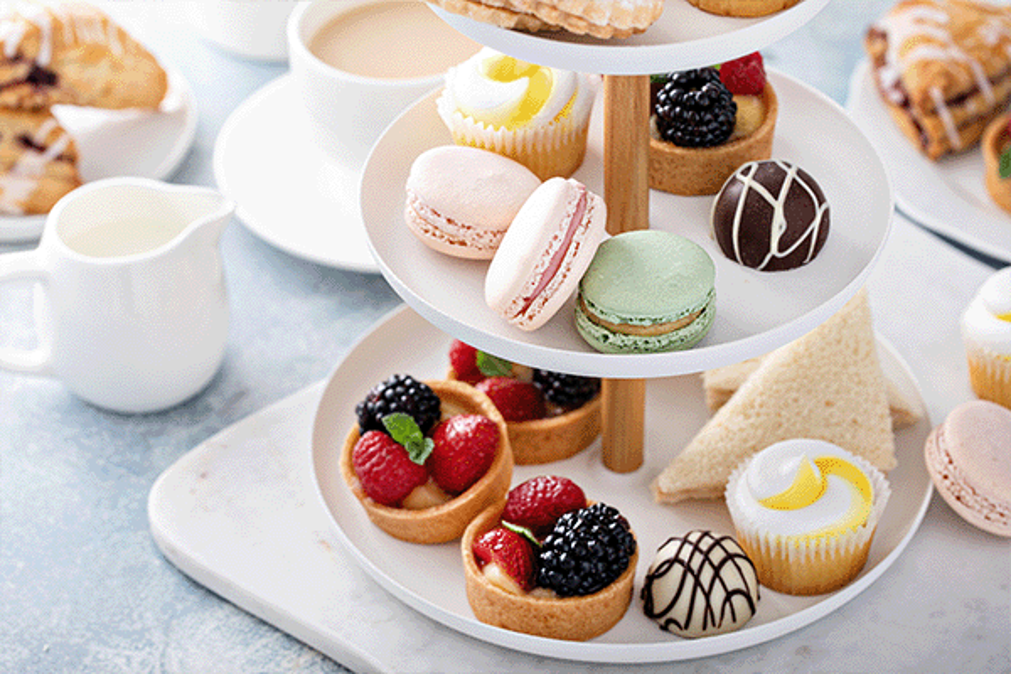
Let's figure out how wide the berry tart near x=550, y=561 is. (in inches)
2.2 in
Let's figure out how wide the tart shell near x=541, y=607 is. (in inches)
2.1 in
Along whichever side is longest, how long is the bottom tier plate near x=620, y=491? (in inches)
8.3 in
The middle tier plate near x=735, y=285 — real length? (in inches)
6.4 in
